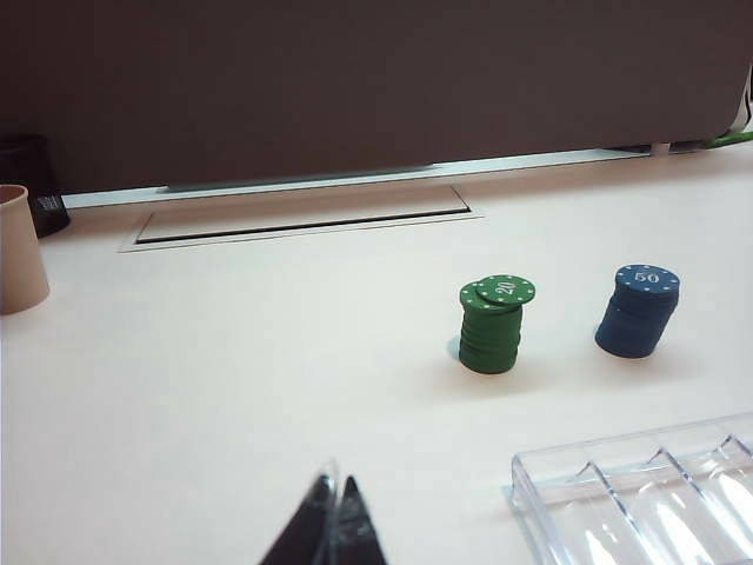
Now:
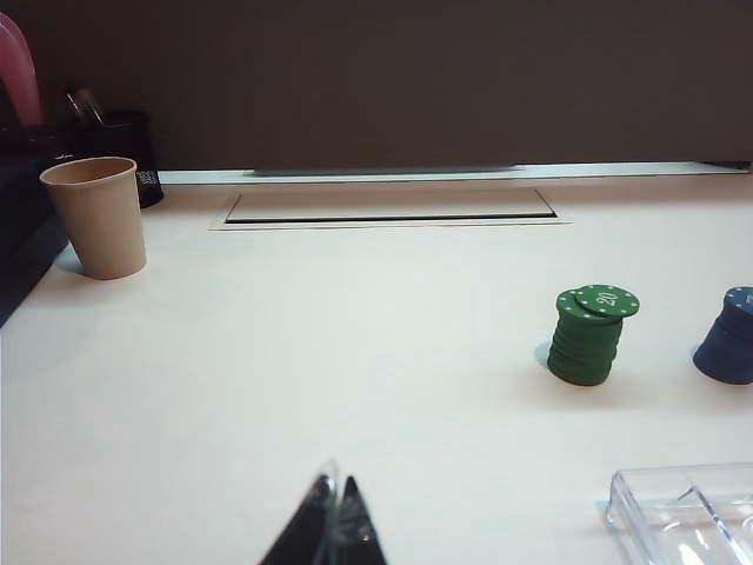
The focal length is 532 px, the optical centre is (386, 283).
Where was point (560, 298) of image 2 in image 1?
[463, 291]
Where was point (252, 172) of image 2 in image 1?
[165, 188]
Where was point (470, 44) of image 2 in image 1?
[372, 47]
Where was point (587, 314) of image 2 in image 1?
[487, 305]
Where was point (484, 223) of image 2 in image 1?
[401, 223]
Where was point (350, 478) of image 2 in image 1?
moved
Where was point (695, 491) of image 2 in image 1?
[592, 465]
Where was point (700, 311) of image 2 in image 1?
[602, 291]
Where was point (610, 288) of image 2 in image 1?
[508, 278]
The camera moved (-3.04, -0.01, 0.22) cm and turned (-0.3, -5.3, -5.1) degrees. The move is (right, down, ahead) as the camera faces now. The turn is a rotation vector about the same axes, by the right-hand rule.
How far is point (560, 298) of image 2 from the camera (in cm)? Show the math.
Same point in image 1: (463, 291)
Lens distortion: small
Corrected for the turn = (463, 291) rotated by (0.3, 5.3, 5.1) degrees = (513, 297)
Parallax in x = 513 - 560 = -47 px
Pixels from centre = 513 - 386 = 127 px
Depth = (focal length × move right - pixels from centre × move ahead) / parallax = (532 × (-3.04) - 127 × 0.22) / (-47) = (-1617.28 - 27.94) / (-47) = -1645.22 / (-47) = 35.0 cm
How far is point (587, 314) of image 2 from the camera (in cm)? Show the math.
Same point in image 1: (487, 305)
Lens distortion: small
Corrected for the turn = (487, 305) rotated by (0.3, 5.3, 5.1) degrees = (537, 314)
Parallax in x = 537 - 587 = -50 px
Pixels from centre = 537 - 386 = 151 px
Depth = (focal length × move right - pixels from centre × move ahead) / parallax = (532 × (-3.04) - 151 × 0.22) / (-50) = (-1617.28 - 33.22) / (-50) = -1650.5 / (-50) = 33.0 cm
